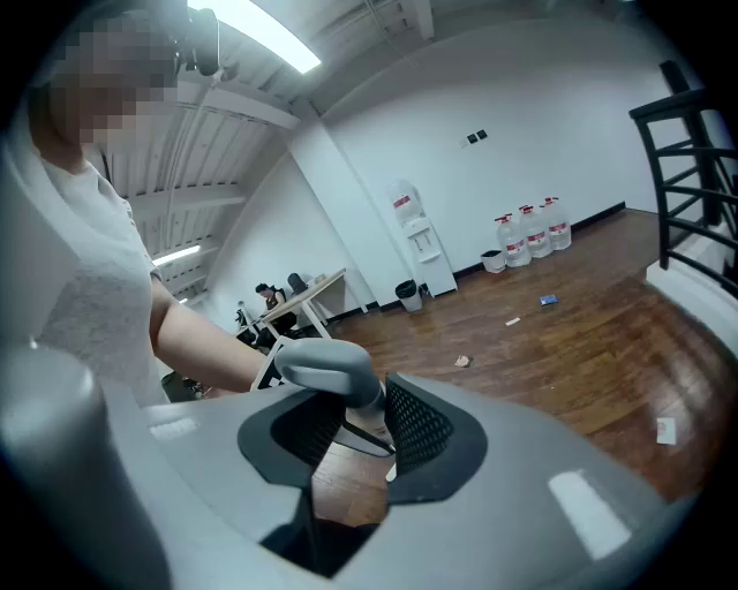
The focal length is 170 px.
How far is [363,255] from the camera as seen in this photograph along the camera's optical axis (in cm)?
203.7

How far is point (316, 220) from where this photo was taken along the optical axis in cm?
220.8

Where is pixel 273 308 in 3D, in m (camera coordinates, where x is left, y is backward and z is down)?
(1.602, -2.779, 0.334)

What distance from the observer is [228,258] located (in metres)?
3.110

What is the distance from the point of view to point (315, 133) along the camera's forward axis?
1.579 metres

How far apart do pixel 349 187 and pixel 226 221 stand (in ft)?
8.968

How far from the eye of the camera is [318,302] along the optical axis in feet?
8.968

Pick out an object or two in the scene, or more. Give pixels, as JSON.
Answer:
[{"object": "grey grip", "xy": [328, 367]}]

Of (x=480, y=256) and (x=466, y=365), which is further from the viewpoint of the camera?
(x=480, y=256)

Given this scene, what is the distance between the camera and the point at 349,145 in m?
1.673

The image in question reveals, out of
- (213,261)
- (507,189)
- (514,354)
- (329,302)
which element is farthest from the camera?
(213,261)

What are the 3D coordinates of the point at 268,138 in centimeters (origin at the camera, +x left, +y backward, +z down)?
(139.6, -179.8, -212.6)

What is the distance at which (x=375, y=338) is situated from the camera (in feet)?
5.705

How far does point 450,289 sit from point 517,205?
1.172m

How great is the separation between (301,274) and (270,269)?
0.686 m

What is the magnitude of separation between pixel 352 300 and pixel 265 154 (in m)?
2.570

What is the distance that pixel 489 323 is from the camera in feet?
3.489

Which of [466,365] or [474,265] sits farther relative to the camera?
[474,265]
